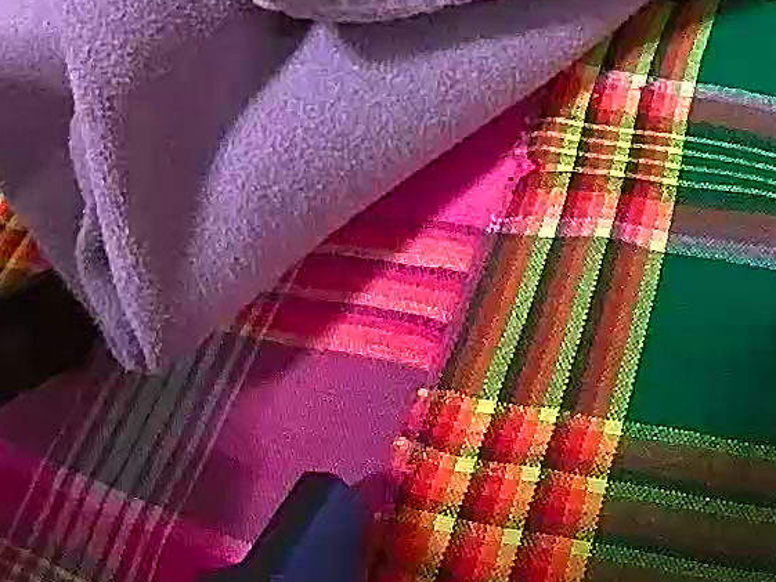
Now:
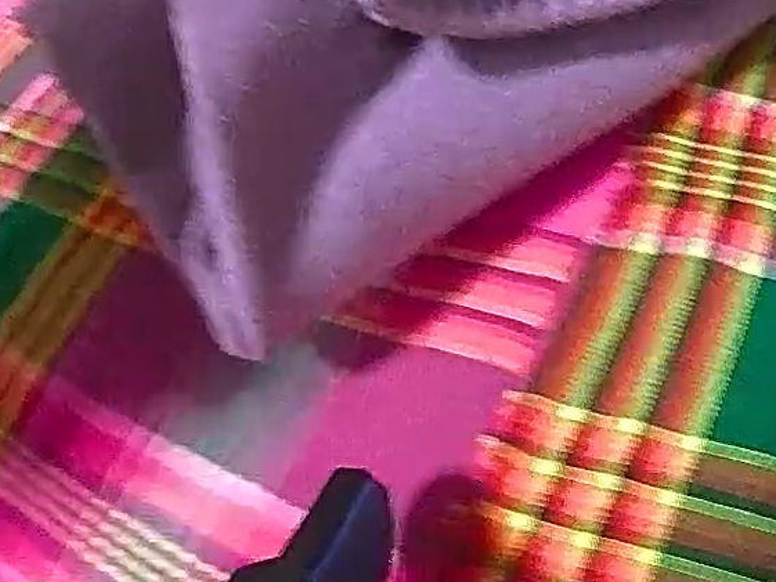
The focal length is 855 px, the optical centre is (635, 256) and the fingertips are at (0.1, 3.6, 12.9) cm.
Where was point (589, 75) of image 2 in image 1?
[480, 58]
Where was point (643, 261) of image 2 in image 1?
[547, 246]
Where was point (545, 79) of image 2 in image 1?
[435, 64]
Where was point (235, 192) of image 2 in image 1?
[125, 196]
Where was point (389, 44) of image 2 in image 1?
[276, 32]
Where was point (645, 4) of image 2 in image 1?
out of view
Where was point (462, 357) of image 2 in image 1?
[367, 357]
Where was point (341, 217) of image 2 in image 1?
[235, 217]
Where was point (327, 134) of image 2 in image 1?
[217, 129]
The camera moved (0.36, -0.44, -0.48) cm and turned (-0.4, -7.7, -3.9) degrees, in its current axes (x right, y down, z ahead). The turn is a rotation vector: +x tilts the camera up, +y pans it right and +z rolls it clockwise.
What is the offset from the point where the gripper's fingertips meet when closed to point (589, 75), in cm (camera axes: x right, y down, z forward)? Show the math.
Same point in image 1: (480, 58)
Lens distortion: too large to triangulate
Estimated depth ≈ 16.0 cm
Right of the camera = (x − centre x) × depth / focal length = (589 − 635) × 16.0 / 855 = -0.9 cm
Down from the camera = (y − centre y) × depth / focal length = (75 − 256) × 16.0 / 855 = -3.4 cm
From the fingertips = (right, down, depth) − fingertips = (-0.9, -3.4, 16.0) − (0.1, 3.6, 12.9) = (-1.0, -7.0, 3.1) cm
Between the fingers? no
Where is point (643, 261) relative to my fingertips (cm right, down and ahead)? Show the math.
Same point in image 1: (547, 246)
Lens distortion: small
Without the rotation = (547, 246) rotated by (0.4, 7.7, 3.9) degrees = (663, 238)
Parallax in y = 238 − 261 = -23 px
Pixels from centre = 238 − 256 = -18 px
Depth = (focal length × move down − pixels from centre × move ahead) / parallax = (855 × (-0.44) − (-18) × (-0.48)) / (-23) = (-376.2 − 8.64) / (-23) = -384.84 / (-23) = 16.7 cm
Right of the camera = (x − centre x) × depth / focal length = (643 − 635) × 16.7 / 855 = 0.2 cm
Down from the camera = (y − centre y) × depth / focal length = (261 − 256) × 16.7 / 855 = 0.1 cm
From the fingertips = (right, down, depth) − fingertips = (0.2, 0.1, 16.7) − (0.1, 3.6, 12.9) = (0.1, -3.5, 3.8) cm
Between the fingers? no
